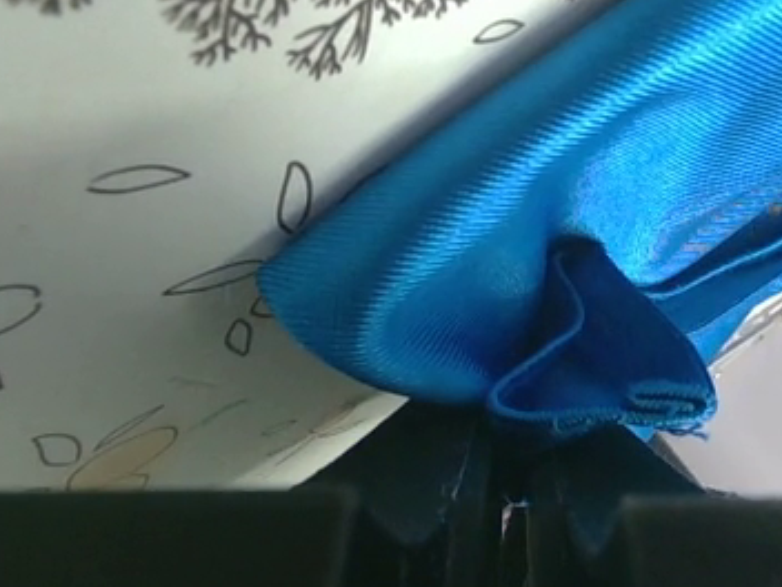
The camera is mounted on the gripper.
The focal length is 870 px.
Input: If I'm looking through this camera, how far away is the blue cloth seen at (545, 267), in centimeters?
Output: 10.1 centimetres
